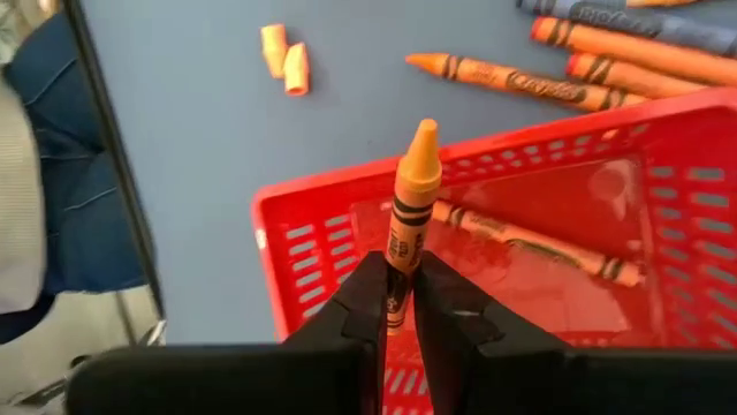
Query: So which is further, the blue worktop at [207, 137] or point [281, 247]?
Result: The blue worktop at [207, 137]
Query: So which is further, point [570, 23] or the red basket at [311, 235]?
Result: The red basket at [311, 235]
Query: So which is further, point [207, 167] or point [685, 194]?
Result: Point [207, 167]
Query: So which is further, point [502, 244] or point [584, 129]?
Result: Point [502, 244]
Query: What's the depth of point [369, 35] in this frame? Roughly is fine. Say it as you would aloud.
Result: Seventeen centimetres
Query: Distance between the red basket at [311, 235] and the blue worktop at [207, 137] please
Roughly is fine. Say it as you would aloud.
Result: Eleven centimetres
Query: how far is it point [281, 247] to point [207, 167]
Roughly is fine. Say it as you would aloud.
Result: Eleven centimetres
